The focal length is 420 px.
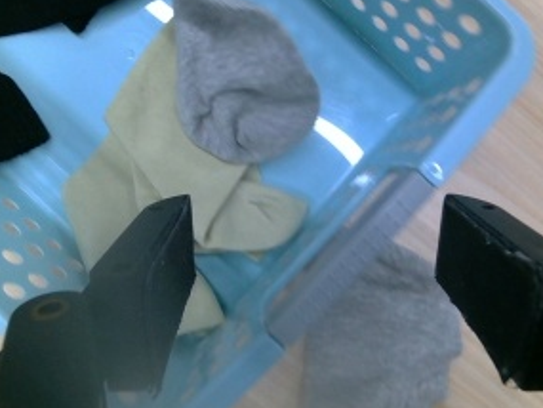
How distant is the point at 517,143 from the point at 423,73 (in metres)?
0.07

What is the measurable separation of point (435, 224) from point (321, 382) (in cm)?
11.0

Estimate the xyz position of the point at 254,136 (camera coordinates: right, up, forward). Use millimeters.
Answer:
(-8, 32, 199)

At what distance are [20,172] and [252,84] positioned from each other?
0.471 feet

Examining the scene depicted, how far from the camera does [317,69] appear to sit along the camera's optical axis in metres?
0.23

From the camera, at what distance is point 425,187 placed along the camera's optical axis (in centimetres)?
14.7

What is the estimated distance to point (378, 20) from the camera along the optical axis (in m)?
0.20

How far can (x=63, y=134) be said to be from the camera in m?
0.23

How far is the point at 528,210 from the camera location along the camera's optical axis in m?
0.23

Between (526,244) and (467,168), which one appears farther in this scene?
(467,168)

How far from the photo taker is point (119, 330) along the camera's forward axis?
69mm

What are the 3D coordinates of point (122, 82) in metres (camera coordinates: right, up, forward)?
(-0.078, 0.064, 0.219)

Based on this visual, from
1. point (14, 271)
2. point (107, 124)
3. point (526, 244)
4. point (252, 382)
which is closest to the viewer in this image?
point (526, 244)

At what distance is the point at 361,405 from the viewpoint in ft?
0.77

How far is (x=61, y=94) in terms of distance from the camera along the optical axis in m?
0.23

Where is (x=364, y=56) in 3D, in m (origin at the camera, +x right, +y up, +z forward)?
(0.051, 0.081, 0.226)

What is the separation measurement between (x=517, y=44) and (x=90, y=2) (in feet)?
0.68

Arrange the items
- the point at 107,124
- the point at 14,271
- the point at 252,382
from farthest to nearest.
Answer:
the point at 107,124 → the point at 14,271 → the point at 252,382

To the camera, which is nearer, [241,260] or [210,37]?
[210,37]

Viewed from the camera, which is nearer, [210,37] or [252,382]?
[252,382]

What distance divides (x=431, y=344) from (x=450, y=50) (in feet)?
0.51

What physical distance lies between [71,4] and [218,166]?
0.12m

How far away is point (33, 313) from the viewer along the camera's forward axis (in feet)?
0.21
